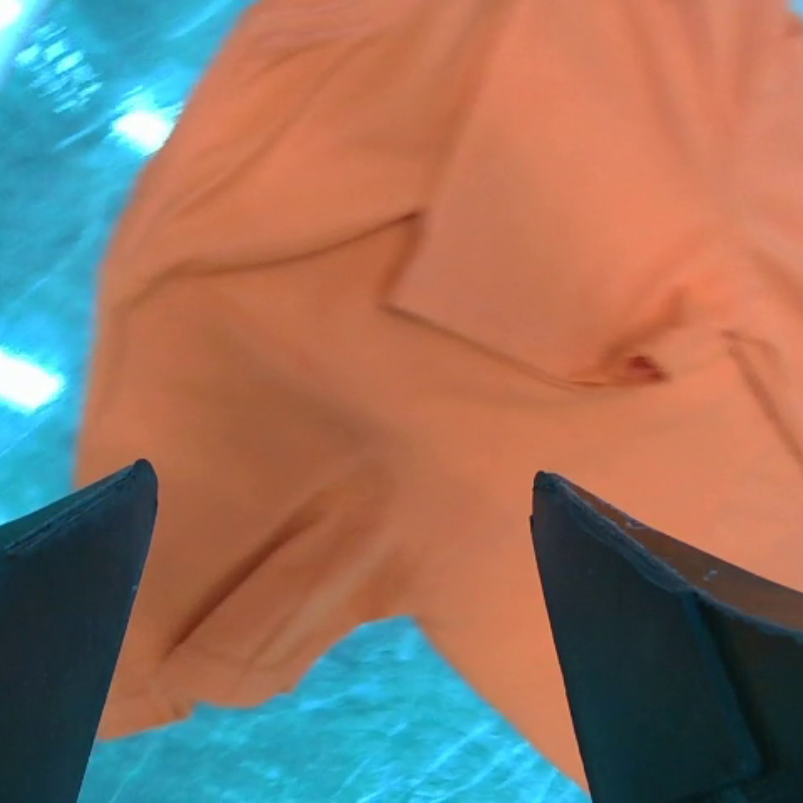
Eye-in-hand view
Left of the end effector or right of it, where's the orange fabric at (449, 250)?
Pretty sure it's right.
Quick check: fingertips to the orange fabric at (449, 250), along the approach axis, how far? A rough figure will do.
Approx. 15 cm.
